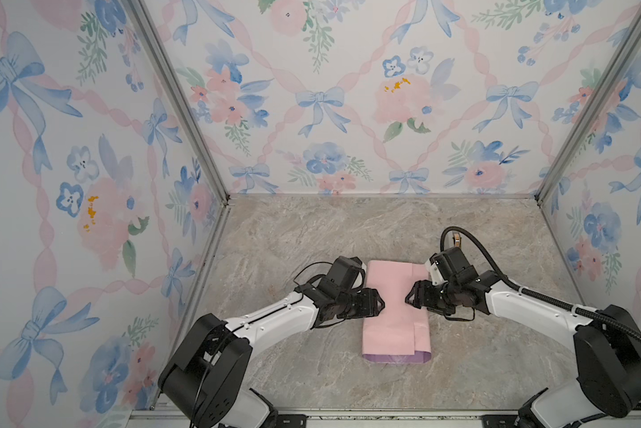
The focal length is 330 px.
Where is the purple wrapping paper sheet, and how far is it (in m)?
(400, 332), 0.837 m
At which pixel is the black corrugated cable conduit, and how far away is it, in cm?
(518, 286), 59.1 cm
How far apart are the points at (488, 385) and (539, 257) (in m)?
0.469
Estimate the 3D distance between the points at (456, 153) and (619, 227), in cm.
52.0
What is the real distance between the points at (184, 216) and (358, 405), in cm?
74.8
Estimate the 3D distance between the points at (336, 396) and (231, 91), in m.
0.885
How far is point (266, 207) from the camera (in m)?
1.214
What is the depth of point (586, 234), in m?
1.046
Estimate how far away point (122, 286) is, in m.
0.743
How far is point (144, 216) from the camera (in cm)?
82.9
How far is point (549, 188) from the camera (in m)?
1.224
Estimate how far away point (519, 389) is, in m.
0.826
